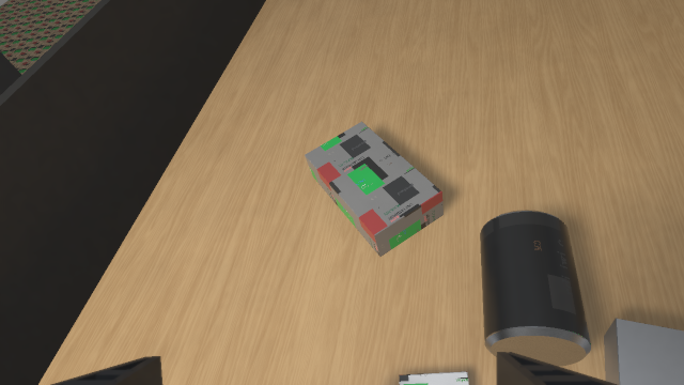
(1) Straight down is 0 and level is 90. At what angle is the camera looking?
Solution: 42°
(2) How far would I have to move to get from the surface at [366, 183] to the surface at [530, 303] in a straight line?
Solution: 20.9 cm
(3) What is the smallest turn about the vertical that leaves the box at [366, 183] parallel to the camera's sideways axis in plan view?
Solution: 59°
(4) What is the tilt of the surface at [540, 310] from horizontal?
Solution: 0°
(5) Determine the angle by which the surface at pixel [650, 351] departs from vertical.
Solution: 90°
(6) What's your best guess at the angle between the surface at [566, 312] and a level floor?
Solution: 31°
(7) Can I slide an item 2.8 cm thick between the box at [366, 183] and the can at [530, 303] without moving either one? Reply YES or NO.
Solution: YES
